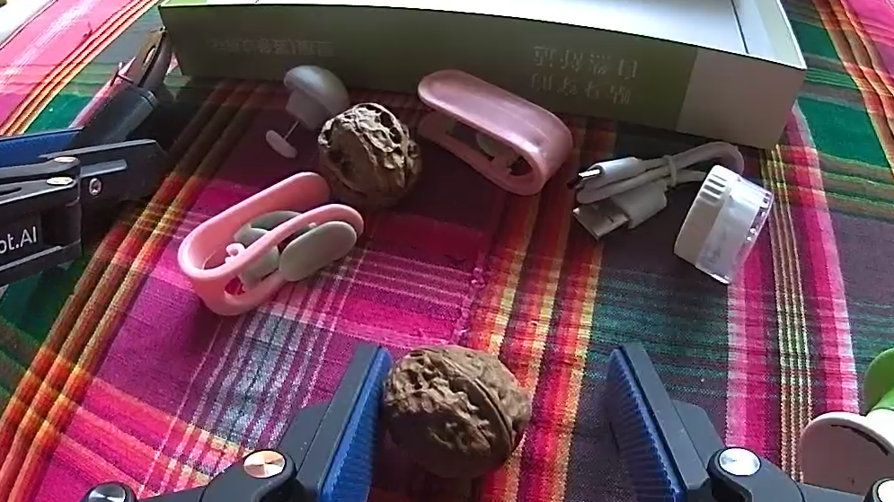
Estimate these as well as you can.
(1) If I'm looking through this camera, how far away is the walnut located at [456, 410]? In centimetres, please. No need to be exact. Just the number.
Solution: 10
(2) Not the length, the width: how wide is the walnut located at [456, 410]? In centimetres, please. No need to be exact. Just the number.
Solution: 3
